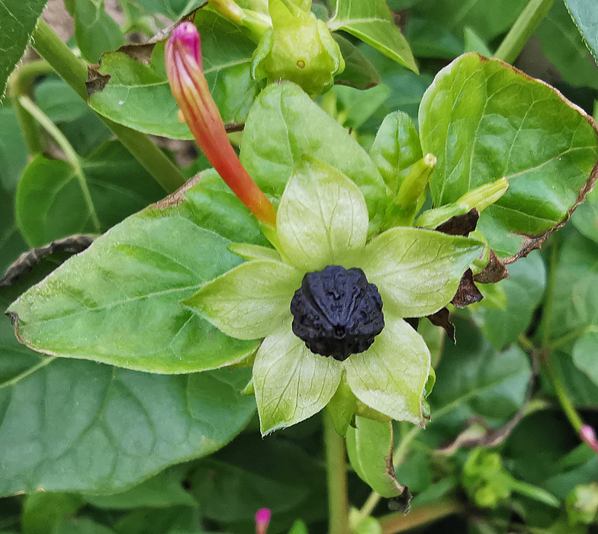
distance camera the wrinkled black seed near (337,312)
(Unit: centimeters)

5

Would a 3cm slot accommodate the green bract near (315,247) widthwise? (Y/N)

Y

